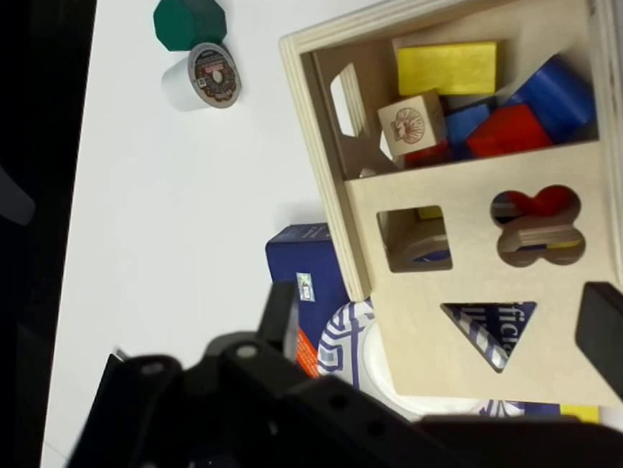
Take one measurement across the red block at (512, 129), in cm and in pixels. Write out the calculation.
Physical size ≈ 4.1 cm
Opposite edges: (467, 138), (540, 124)
Apparent size = √((540 − 467)² + (138 − 124)²) = 74 px
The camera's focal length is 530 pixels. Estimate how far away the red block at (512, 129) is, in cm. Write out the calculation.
Distance = focal length × physical size / apparent size = 530 × 4.1 / 74 = 29.4 cm
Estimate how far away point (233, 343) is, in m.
0.12
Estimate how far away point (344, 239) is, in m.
0.28
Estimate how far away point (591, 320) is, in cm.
15.1
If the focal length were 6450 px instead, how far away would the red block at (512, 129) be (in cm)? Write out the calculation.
Distance = focal length × physical size / apparent size = 6450 × 4.1 / 74 = 357.4 cm
